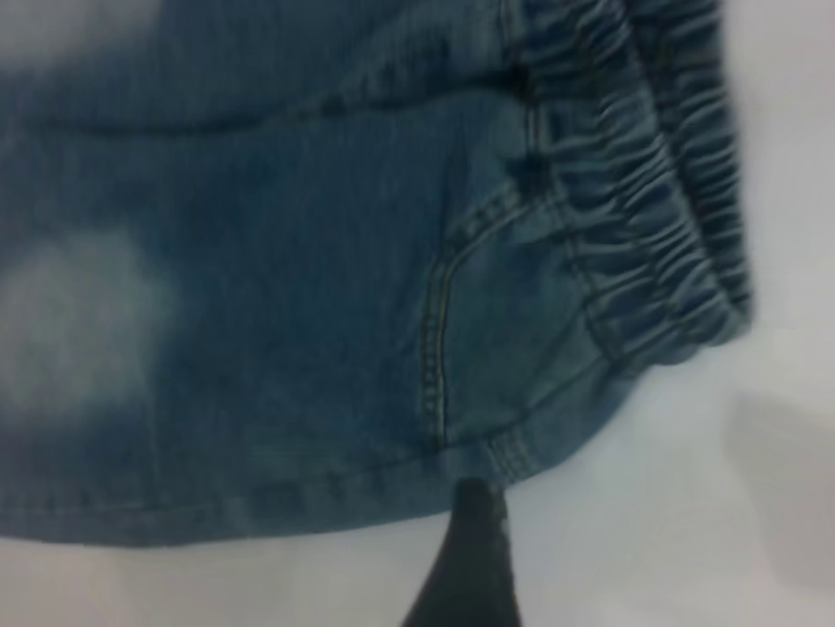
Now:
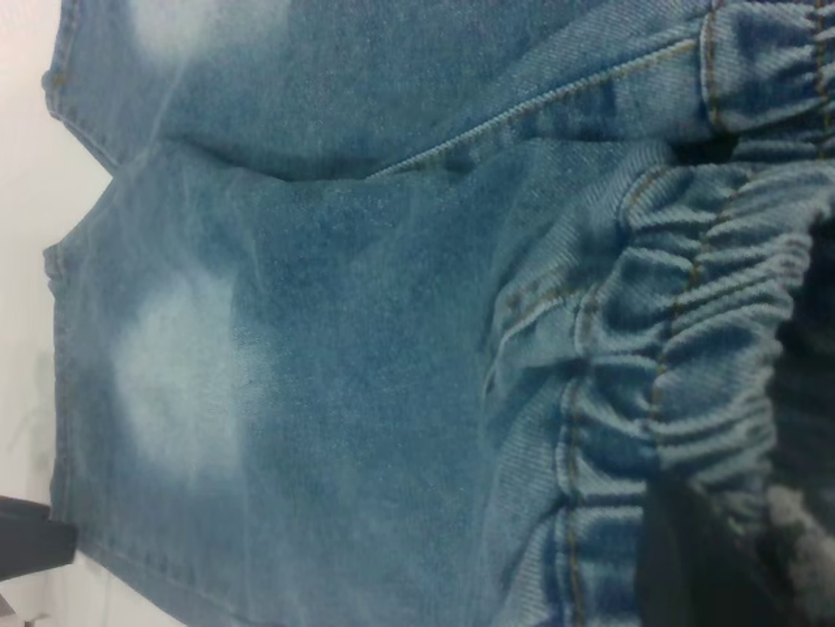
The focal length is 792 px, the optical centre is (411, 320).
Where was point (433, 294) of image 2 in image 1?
[313, 198]
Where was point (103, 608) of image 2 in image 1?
out of view
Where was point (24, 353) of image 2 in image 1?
out of view
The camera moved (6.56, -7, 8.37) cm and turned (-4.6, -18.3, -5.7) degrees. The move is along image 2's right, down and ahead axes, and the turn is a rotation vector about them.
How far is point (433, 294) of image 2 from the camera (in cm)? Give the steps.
Same point in image 1: (313, 198)
Lens distortion: small
Without the rotation = (313, 198) rotated by (4.6, 18.3, 5.7) degrees = (585, 133)
Shift in y = 133 - 294 = -161 px
Pixels from centre = 133 - 320 = -187 px
Depth = (focal length · move down - pixels from centre · move ahead) / shift = (792 · (-7) - (-187) · 8.37) / (-161) = (-5544 - (-1565.19)) / (-161) = -3978.81 / (-161) = 24.7 cm
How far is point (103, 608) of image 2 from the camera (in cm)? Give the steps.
Same point in image 1: out of view, so can't triangulate
Depth ≈ 43.2 cm
